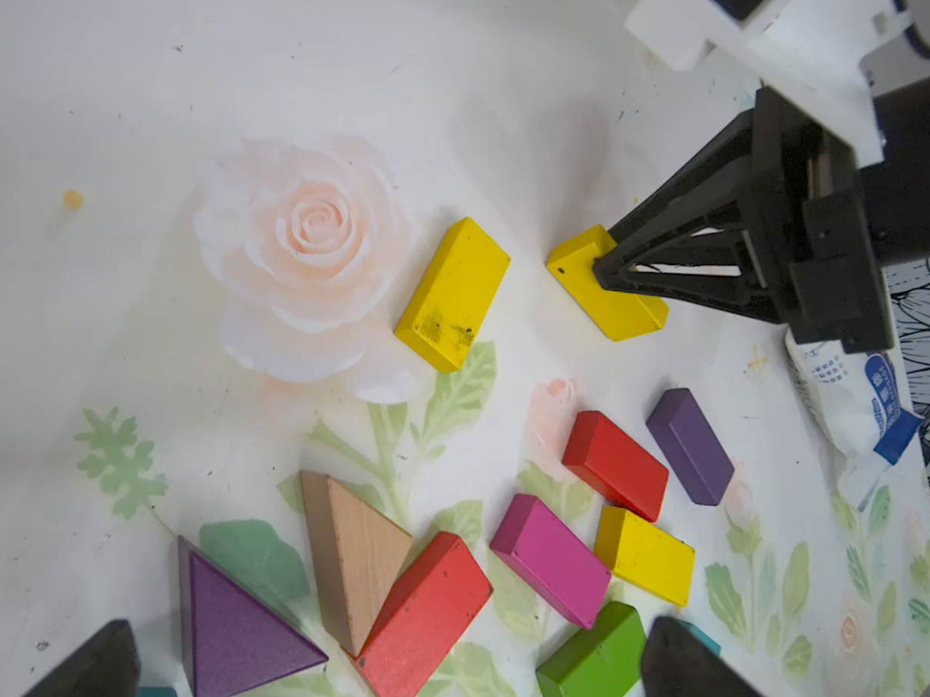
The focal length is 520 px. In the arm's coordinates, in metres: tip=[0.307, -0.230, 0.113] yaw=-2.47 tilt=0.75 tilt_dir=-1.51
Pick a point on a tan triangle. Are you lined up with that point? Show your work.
Tan triangle: pixel (355, 551)
Going straight down, the gripper lands at: (261, 541)
Error right in the picture ≈ 0.025 m
Error up in the picture ≈ -0.001 m
Picture right, in the arm's axes = (cos(yaw), sin(yaw)) = (cos(-2.47), sin(-2.47)) = (-0.783, -0.622)
Picture up, in the arm's axes = (-sin(yaw), cos(yaw)) = (0.622, -0.783)
Move = error right × picture right + error up × picture up = 0.025 × (-0.783, -0.622) + (-0.001) × (0.622, -0.783) = (-0.020, -0.015) m
Goal = tip + move = (0.307, -0.230) + (-0.020, -0.015) = (0.287, -0.245) m
Length of the move = √((-0.020)² + (-0.015)²) = 0.025 m
Lined up (within 0.02 m)? 0.025 ≥ 0.02, so no
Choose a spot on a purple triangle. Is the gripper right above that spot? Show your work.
Purple triangle: pixel (234, 633)
Going straight down, the gripper lands at: (261, 541)
Error right in the picture ≈ -0.015 m
Error up in the picture ≈ -0.019 m
Picture right, in the arm's axes = (cos(yaw), sin(yaw)) = (cos(-2.47), sin(-2.47)) = (-0.783, -0.622)
Picture up, in the arm's axes = (-sin(yaw), cos(yaw)) = (0.622, -0.783)
Move = error right × picture right + error up × picture up = -0.015 × (-0.783, -0.622) + (-0.019) × (0.622, -0.783) = (0.000, 0.024) m
Goal = tip + move = (0.307, -0.230) + (0.000, 0.024) = (0.307, -0.206) m
Length of the move = √(0.000² + 0.024²) = 0.024 m
Lined up (within 0.02 m)? 0.024 ≥ 0.02, so no
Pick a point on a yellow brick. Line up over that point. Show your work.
Yellow brick: pixel (605, 297)
Going straight down, the gripper lands at: (261, 541)
Error right in the picture ≈ 0.178 m
Error up in the picture ≈ 0.102 m
Picture right, in the arm's axes = (cos(yaw), sin(yaw)) = (cos(-2.47), sin(-2.47)) = (-0.783, -0.622)
Picture up, in the arm's axes = (-sin(yaw), cos(yaw)) = (0.622, -0.783)
Move = error right × picture right + error up × picture up = 0.178 × (-0.783, -0.622) + 0.102 × (0.622, -0.783) = (-0.076, -0.191) m
Goal = tip + move = (0.307, -0.230) + (-0.076, -0.191) = (0.231, -0.421) m
Length of the move = √((-0.076)² + (-0.191)²) = 0.206 m
Lined up to begin with (within 0.02 m)? 0.206 ≥ 0.02, so no
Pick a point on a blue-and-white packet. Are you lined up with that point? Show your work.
Blue-and-white packet: pixel (854, 408)
Going straight down, the gripper lands at: (261, 541)
Error right in the picture ≈ 0.406 m
Error up in the picture ≈ 0.048 m
Picture right, in the arm's axes = (cos(yaw), sin(yaw)) = (cos(-2.47), sin(-2.47)) = (-0.783, -0.622)
Picture up, in the arm's axes = (-sin(yaw), cos(yaw)) = (0.622, -0.783)
Move = error right × picture right + error up × picture up = 0.406 × (-0.783, -0.622) + 0.048 × (0.622, -0.783) = (-0.288, -0.290) m
Goal = tip + move = (0.307, -0.230) + (-0.288, -0.290) = (0.019, -0.520) m
Length of the move = √((-0.288)² + (-0.290)²) = 0.409 m
Lined up (within 0.02 m)? 0.409 ≥ 0.02, so no
